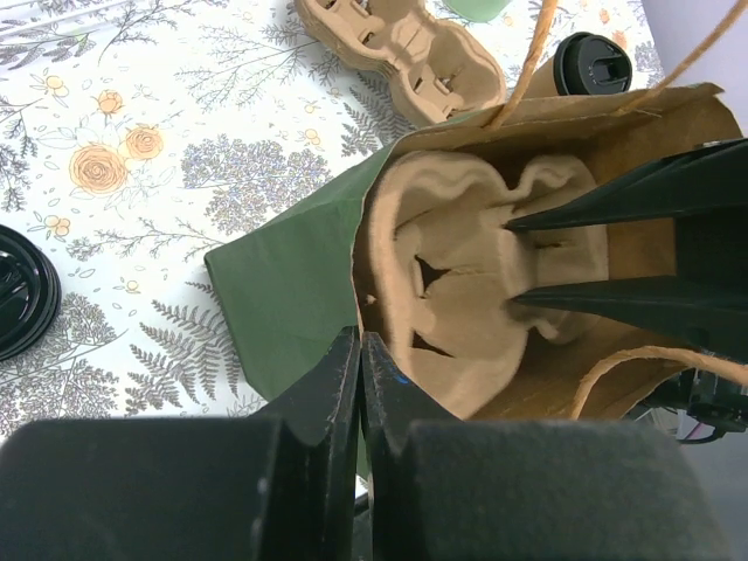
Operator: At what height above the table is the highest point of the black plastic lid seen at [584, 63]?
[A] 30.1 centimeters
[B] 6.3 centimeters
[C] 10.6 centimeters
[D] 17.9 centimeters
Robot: C
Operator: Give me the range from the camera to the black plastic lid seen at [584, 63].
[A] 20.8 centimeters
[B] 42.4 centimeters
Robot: B
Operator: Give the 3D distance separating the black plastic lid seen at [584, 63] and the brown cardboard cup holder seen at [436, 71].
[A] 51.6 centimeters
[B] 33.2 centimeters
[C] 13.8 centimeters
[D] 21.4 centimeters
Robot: C
